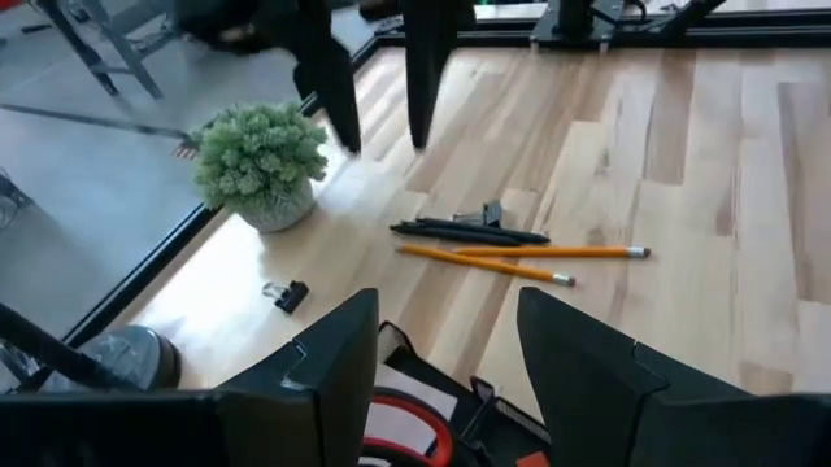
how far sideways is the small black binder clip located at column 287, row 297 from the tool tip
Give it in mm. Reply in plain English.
The horizontal offset in the image from the tool tip to the small black binder clip located at column 287, row 297 is 144 mm to the left.
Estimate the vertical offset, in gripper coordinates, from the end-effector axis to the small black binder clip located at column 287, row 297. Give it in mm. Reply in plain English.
In the gripper's frame, the vertical correction needed to align with the small black binder clip located at column 287, row 297 is 149 mm down.
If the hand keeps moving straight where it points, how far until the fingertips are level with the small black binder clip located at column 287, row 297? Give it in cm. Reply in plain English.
Projected onto the approach axis, the distance from the fingertips to the small black binder clip located at column 287, row 297 comes to 28.3 cm.
